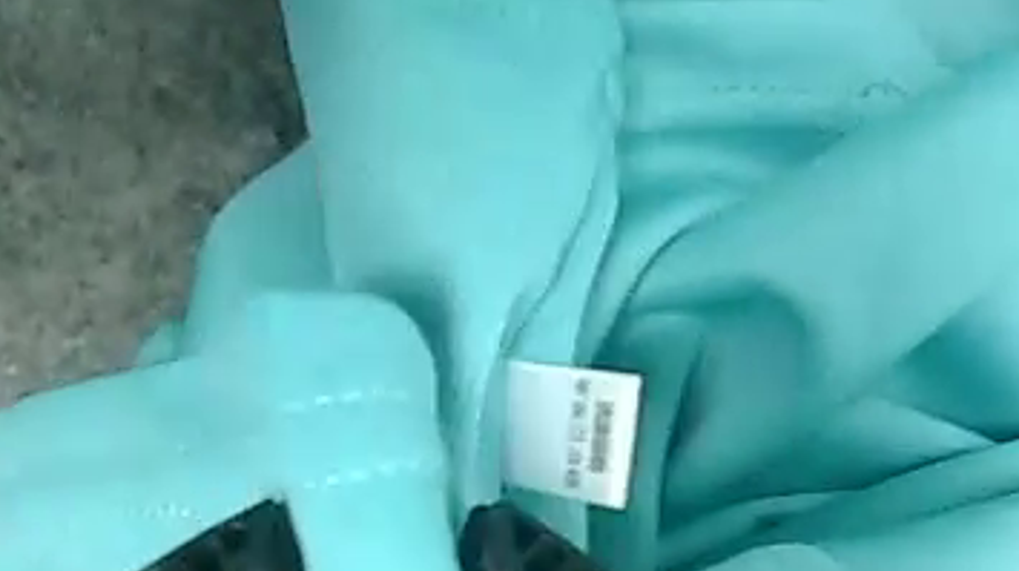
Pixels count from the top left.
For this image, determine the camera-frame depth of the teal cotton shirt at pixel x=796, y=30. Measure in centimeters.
16.1
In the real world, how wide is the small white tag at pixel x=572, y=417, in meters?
0.015
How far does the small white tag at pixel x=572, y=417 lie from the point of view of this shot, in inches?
5.9
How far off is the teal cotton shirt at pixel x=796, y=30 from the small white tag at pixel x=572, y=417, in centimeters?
5.7
